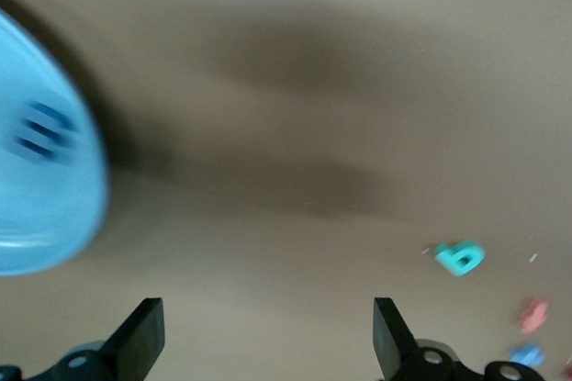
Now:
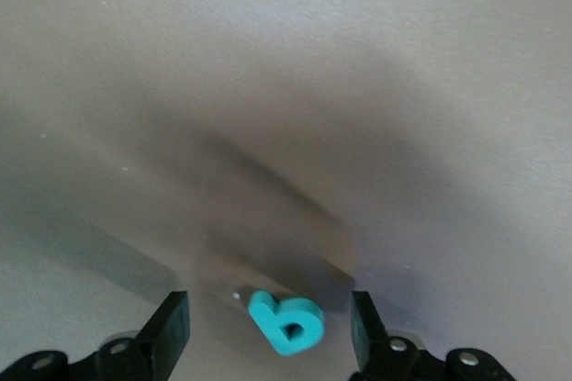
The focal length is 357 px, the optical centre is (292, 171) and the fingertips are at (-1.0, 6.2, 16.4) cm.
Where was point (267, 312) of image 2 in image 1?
[450, 254]
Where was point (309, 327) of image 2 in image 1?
[475, 256]
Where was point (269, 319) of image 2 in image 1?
[451, 257]
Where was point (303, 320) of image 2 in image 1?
[472, 253]
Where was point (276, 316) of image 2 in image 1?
[453, 255]
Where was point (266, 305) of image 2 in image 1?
[446, 251]
